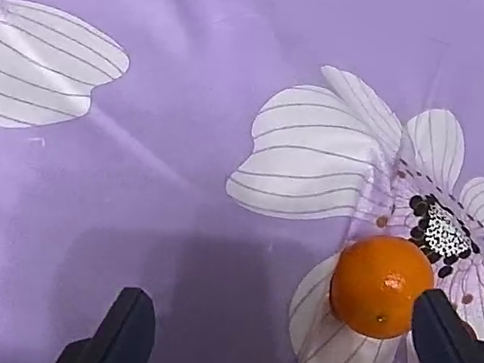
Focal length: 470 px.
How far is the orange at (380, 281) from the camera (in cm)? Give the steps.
Real size ≈ 4.4 cm
Edge pixels: (352, 331), (404, 239)
Size in the image = √((404 - 352)² + (331 - 239)²) = 106 px
Depth = focal length × real size / size in the image = 470 × 4.4 / 106 = 19.5 cm
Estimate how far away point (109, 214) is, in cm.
16.8
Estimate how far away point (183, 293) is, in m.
0.163
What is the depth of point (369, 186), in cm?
21.1
